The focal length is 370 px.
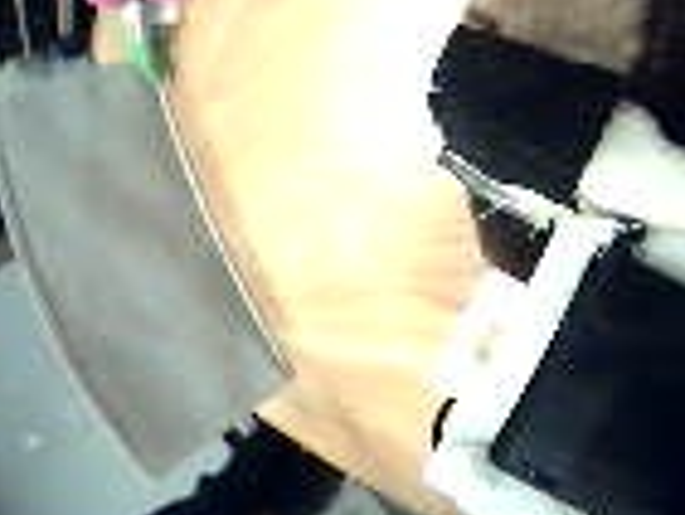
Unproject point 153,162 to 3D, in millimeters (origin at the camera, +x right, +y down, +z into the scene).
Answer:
(-164, -75, 300)

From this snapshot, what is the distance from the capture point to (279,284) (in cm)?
27.0

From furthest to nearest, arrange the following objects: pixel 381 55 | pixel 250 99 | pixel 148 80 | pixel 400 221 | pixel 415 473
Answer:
pixel 148 80 → pixel 415 473 → pixel 250 99 → pixel 400 221 → pixel 381 55

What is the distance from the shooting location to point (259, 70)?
0.563ft

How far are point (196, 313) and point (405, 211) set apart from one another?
23.6 cm

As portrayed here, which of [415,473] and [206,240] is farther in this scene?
[206,240]

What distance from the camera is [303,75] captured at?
14.7 cm

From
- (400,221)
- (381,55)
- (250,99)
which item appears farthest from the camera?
(250,99)

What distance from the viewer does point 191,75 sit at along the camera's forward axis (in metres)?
0.243

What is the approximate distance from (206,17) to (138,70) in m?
0.142

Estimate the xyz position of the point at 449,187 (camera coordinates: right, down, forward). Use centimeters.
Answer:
(3.4, -2.3, 11.5)

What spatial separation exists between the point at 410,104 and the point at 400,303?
9.1cm

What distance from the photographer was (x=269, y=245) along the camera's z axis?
0.252m

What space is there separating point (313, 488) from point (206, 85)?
1396 mm

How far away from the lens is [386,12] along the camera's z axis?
102mm

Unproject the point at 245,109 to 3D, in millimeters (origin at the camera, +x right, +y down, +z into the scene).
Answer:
(-57, -80, 198)

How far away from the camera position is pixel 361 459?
349mm

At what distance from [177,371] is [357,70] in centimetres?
27.5

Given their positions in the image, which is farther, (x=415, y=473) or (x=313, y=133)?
(x=415, y=473)

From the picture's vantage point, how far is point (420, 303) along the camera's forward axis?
15.6 centimetres

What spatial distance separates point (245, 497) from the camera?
1183 millimetres

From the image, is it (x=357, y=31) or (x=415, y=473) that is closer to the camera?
(x=357, y=31)
